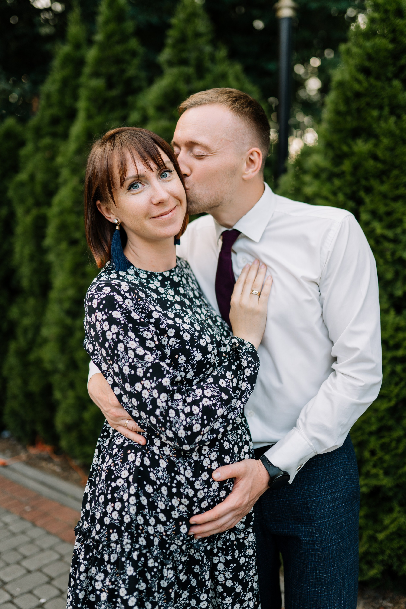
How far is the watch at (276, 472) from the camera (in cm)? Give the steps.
Edges: (264, 455), (275, 489)
Real size ≈ 6.9 cm
Apparent size = √((275 - 264)² + (489 - 455)²) = 36 px
Focal length ≈ 590 px
Depth = focal length × real size / apparent size = 590 × 6.9 / 36 = 113.1 cm
